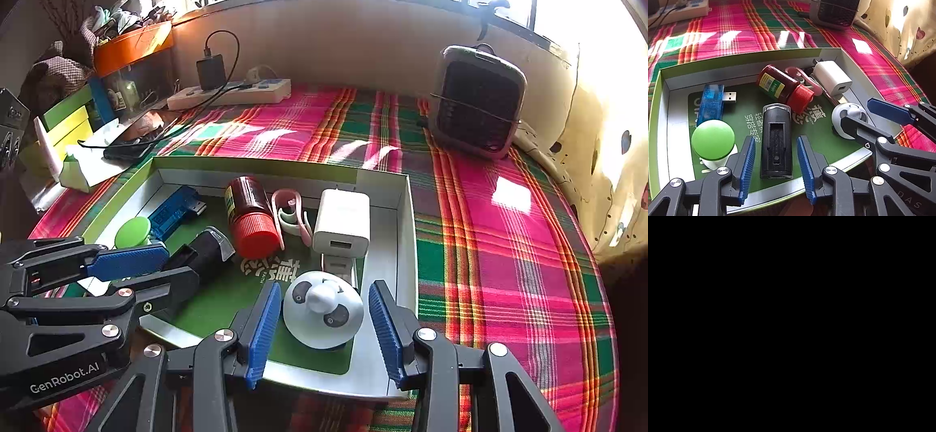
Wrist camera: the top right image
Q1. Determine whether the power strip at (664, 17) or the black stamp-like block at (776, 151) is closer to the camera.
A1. The black stamp-like block sits closer.

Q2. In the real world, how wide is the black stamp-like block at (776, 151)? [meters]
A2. Something like 0.024 meters.

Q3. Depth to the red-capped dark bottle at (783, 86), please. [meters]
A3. Maybe 0.155 meters.

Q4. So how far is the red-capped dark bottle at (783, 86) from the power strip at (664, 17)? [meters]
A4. My estimate is 0.308 meters.

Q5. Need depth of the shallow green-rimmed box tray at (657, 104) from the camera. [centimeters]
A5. Roughly 12.1 centimeters from the viewpoint.

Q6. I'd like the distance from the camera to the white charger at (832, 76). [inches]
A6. I'd estimate 6.8 inches.

